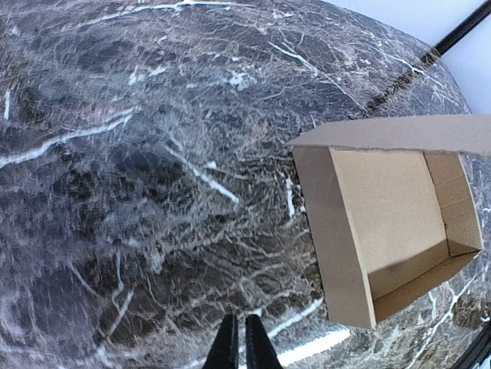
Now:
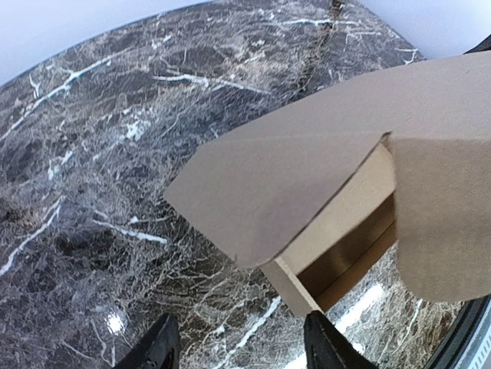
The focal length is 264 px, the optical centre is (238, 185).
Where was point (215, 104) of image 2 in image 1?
[319, 95]
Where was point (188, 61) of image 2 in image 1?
[303, 45]
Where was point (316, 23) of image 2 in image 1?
[413, 69]
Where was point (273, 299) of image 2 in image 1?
[315, 300]
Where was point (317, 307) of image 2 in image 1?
[373, 318]
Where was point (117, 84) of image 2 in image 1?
[232, 31]
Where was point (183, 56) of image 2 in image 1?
[300, 38]
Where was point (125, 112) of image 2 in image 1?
[234, 59]
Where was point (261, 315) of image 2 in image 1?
[299, 312]
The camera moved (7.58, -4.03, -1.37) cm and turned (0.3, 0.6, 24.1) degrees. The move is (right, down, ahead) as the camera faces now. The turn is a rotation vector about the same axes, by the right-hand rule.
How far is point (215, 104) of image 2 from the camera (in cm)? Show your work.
Same point in image 1: (319, 95)
Lens distortion: too large to triangulate
Depth by eye ≈ 33.1 cm
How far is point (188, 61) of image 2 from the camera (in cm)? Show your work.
Same point in image 1: (303, 45)
Lens distortion: too large to triangulate
Depth by eye ≈ 35.9 cm
